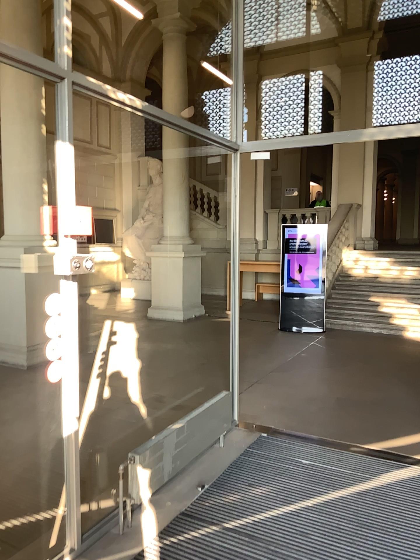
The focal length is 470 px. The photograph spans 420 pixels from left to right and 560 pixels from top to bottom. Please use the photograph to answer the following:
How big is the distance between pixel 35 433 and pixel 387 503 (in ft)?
8.58

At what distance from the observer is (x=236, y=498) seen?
281cm

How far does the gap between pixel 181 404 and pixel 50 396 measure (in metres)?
1.28

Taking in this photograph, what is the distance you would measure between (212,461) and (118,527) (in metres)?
0.89

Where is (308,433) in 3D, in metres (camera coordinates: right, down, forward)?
(0.80, 1.29, 3.76)

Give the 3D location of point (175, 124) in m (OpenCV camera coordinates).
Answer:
(-0.21, -0.93, 2.89)

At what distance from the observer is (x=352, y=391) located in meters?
4.77

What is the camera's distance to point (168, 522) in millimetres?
2580

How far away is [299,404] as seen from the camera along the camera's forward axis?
4398mm

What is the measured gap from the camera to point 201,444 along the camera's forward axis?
126 inches

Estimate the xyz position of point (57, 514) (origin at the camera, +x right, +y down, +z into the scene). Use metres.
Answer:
(-0.80, 1.27, 2.45)

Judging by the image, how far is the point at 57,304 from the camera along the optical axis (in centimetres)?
215

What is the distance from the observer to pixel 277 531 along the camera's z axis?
2502 millimetres

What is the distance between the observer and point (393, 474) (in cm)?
310

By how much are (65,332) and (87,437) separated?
5.76 ft

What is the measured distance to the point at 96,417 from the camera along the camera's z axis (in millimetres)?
3906
